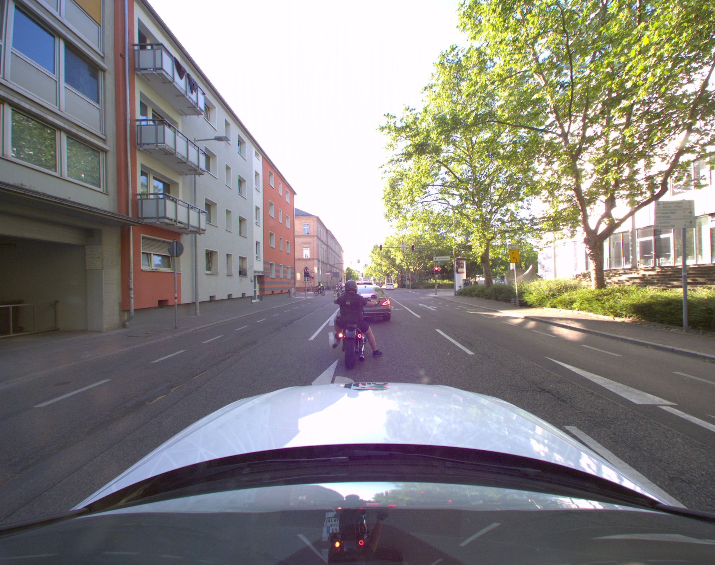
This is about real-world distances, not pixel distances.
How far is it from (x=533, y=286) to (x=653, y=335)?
782 centimetres

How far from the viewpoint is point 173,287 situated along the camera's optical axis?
11.8m

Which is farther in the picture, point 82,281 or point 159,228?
point 159,228

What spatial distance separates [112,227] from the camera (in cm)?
920

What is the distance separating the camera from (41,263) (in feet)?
29.8

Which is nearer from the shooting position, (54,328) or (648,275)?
(54,328)

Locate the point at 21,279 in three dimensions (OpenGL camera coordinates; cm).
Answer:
(-1159, 6, -909)

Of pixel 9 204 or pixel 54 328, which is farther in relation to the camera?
pixel 54 328

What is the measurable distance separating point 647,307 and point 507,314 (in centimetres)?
464

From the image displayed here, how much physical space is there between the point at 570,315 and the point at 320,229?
47.7m

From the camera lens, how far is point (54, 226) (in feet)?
26.2

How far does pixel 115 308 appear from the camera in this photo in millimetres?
9242

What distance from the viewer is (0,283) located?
9.11 metres

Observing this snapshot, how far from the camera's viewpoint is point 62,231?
820 cm

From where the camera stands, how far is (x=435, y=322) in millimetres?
10127

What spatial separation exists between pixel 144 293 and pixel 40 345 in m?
3.42

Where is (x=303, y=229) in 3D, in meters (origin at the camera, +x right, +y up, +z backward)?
(-10.75, 9.32, -48.98)

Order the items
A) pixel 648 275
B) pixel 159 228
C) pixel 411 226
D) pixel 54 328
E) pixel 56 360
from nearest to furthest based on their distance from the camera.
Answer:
pixel 56 360
pixel 54 328
pixel 159 228
pixel 648 275
pixel 411 226

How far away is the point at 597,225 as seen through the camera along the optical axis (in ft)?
35.5

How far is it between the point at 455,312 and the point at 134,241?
13.8 metres

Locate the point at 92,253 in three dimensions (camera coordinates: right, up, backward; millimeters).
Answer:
(-9002, 900, -8922)

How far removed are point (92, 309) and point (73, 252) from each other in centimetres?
205

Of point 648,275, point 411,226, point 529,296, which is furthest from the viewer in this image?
point 411,226
